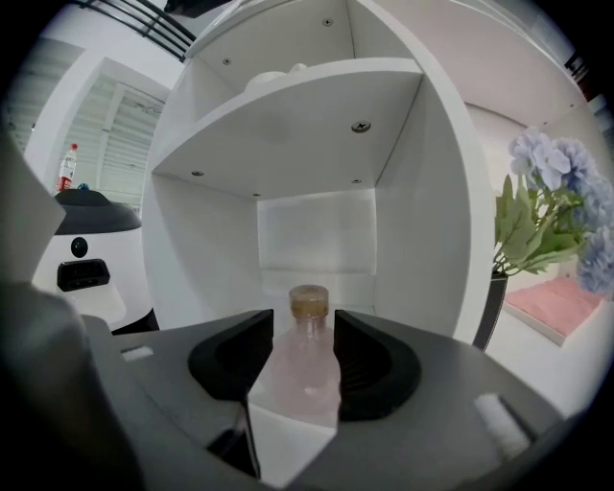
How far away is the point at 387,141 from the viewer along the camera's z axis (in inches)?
4.89

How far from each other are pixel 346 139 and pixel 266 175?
4.81 inches

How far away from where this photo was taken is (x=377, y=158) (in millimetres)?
159

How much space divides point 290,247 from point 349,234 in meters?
0.13

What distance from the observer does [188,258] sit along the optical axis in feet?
0.57

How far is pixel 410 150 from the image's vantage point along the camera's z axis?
10.5 centimetres

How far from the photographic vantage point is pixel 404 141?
0.11 m

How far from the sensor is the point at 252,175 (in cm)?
19.4

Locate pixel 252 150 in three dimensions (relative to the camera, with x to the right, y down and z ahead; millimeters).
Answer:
(-59, -102, 136)

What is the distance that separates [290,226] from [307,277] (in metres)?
0.11

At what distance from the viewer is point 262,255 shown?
0.33 m

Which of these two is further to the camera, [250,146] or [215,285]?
[215,285]

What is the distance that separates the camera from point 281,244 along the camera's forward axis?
0.31 meters

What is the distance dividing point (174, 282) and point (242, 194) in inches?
7.45

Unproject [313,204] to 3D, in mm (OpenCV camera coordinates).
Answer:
(12, -79, 286)

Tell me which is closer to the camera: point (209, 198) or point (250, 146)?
point (250, 146)

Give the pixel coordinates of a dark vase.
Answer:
(490, 312)

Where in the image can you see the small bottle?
(310,357)

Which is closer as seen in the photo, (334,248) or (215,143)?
(215,143)
